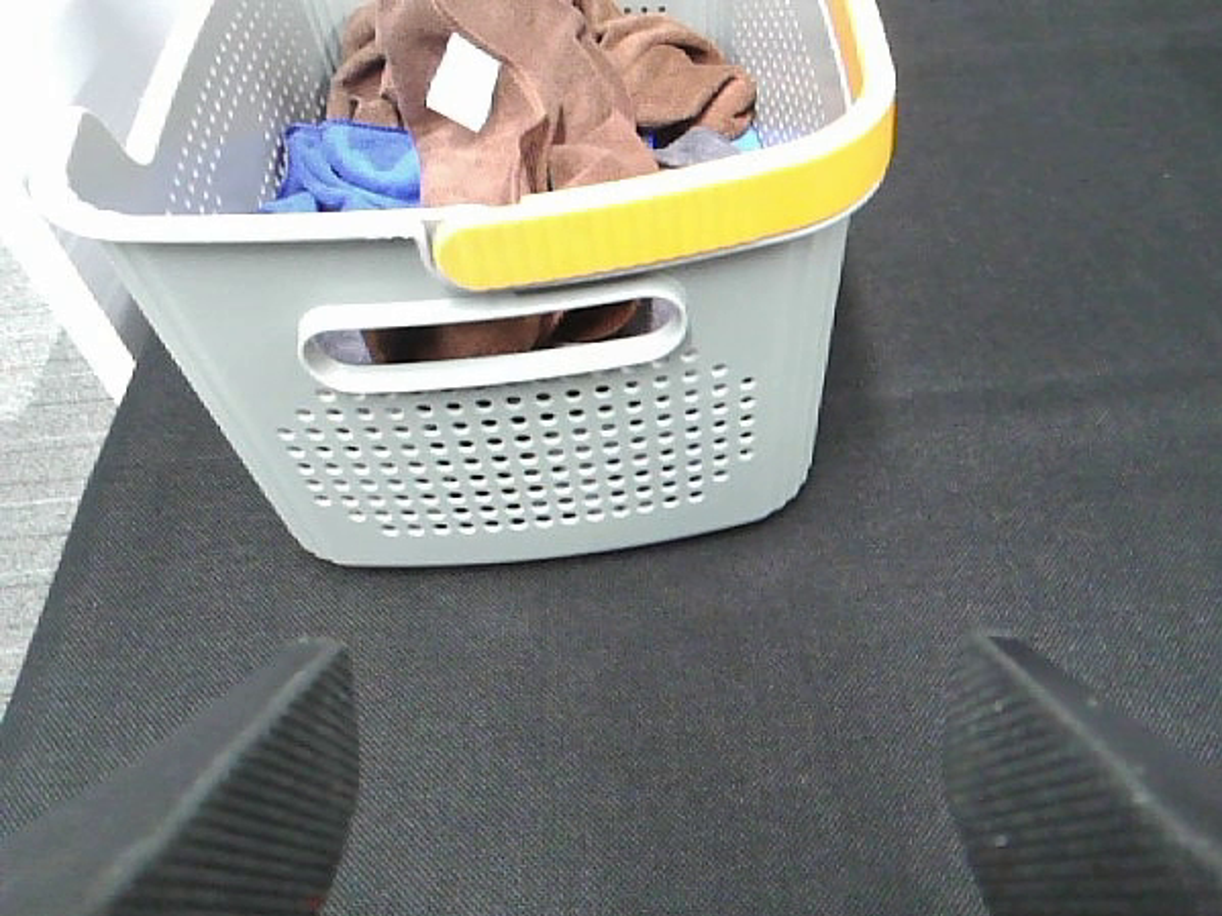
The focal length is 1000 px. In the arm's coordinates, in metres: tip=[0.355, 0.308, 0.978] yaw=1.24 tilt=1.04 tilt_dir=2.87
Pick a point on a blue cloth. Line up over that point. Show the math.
Blue cloth: pixel (341, 164)
Going straight down, the gripper lands: below the image
Gap right in the image ≈ -0.159 m
Gap up in the image ≈ 0.356 m
Image right, in the arm's axes = (cos(yaw), sin(yaw)) = (cos(1.24), sin(1.24)) = (0.325, 0.946)
Image up, in the arm's axes = (-sin(yaw), cos(yaw)) = (-0.946, 0.325)
Move = gap right × image right + gap up × image up = -0.159 × (0.325, 0.946) + 0.356 × (-0.946, 0.325) = (-0.388, -0.035) m
Goal = tip + move = (0.355, 0.308) + (-0.388, -0.035) = (-0.033, 0.273) m
Length of the move = √((-0.388)² + (-0.035)²) = 0.390 m
Already lined up (within 0.02 m)? 0.390 ≥ 0.02, so no
